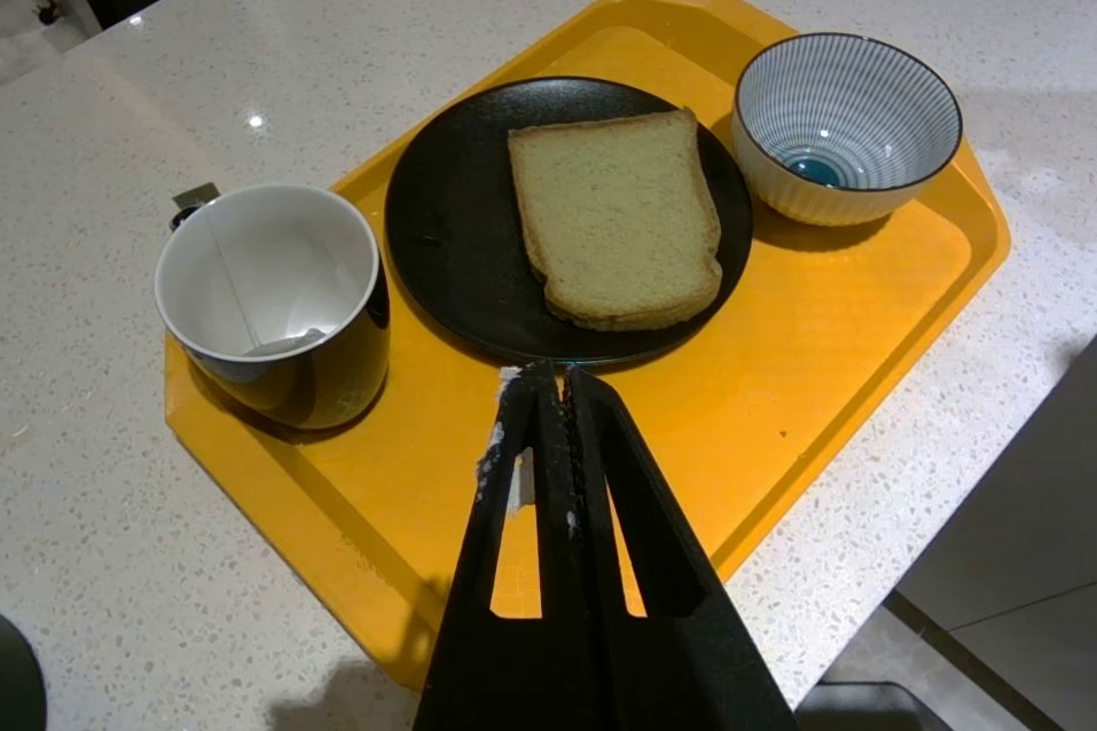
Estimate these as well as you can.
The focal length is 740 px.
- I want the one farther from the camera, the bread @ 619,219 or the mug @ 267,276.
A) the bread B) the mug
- A
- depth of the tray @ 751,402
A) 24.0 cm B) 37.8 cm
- B
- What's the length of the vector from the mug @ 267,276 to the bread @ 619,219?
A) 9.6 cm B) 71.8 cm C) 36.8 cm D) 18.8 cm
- D
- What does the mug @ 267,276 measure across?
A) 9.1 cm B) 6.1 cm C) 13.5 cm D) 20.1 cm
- A
